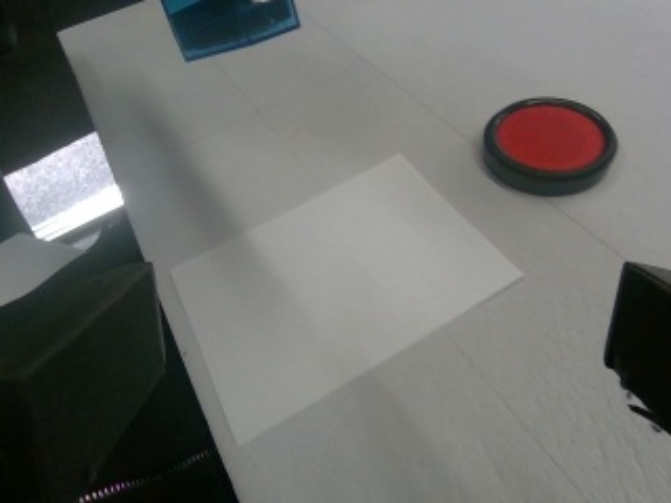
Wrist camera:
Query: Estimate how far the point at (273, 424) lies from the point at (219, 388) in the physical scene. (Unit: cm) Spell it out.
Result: Three centimetres
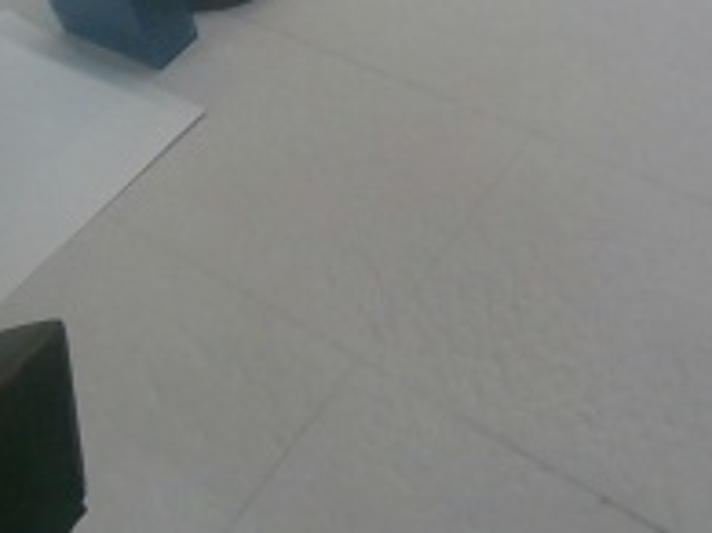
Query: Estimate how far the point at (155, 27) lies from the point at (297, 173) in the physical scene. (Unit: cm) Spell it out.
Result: Eight centimetres
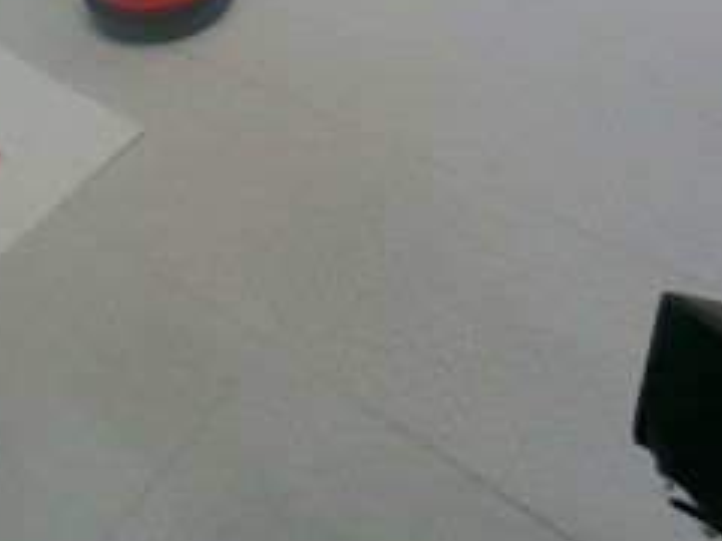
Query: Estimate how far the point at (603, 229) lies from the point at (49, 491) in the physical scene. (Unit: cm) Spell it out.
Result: Nineteen centimetres
